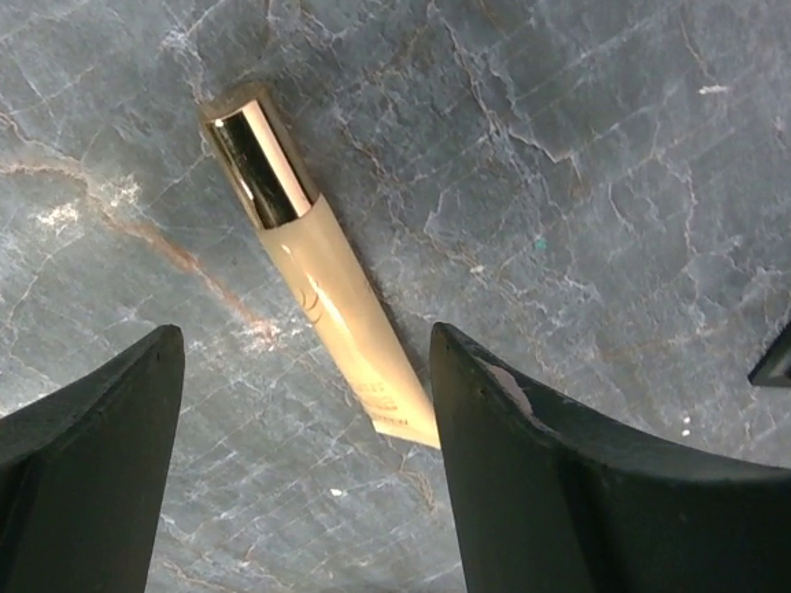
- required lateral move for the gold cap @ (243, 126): Left.
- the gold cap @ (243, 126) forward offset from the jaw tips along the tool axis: 0.021 m.
